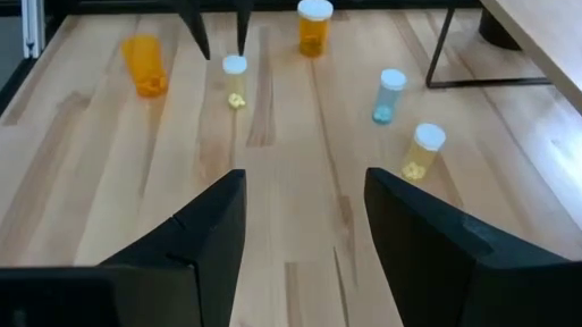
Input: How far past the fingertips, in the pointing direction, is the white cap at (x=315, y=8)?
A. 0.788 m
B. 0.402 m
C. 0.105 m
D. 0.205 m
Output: B.
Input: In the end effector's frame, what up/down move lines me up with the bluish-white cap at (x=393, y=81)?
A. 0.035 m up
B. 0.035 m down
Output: B.
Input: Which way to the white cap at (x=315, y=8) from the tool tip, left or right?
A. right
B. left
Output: A.
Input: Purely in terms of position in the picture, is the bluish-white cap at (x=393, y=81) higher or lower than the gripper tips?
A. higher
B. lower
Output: A.
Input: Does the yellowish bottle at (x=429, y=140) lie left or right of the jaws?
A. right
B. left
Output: A.
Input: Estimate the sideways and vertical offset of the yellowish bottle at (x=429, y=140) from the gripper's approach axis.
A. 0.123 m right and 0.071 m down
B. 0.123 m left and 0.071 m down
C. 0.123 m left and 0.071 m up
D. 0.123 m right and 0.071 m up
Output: A.
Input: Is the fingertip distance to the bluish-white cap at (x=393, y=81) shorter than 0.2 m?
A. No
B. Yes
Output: A.
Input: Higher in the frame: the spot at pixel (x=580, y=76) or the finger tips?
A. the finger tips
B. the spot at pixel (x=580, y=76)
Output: B.
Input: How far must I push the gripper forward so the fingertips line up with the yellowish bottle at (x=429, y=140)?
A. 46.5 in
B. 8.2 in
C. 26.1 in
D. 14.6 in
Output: B.
